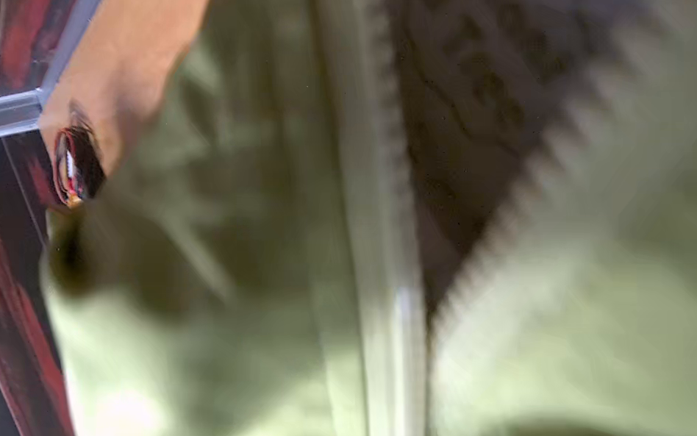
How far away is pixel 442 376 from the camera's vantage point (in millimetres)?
98

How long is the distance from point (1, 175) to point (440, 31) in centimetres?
72.0

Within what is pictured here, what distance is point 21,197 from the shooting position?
648mm

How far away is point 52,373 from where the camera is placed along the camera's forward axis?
0.662 m

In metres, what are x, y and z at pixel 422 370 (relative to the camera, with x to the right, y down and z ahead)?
(0.014, 0.028, 0.097)

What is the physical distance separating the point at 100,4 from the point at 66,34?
0.527 ft

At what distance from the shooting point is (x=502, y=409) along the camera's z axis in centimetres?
9.2

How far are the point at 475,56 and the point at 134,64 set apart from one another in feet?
0.733

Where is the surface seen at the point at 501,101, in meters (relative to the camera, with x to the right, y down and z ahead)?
(0.031, -0.022, 0.108)

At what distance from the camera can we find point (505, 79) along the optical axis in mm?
106

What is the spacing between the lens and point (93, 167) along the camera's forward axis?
40.4 cm

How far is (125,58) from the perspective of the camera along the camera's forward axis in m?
0.282

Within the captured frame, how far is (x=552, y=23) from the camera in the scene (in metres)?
0.097

